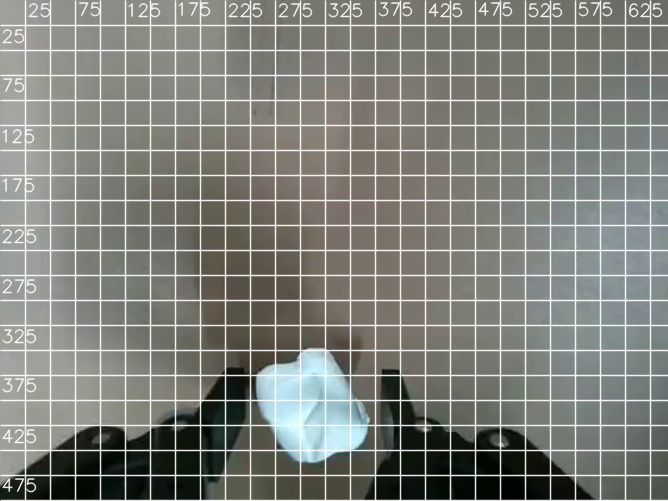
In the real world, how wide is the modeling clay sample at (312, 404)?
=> 3.1 cm.
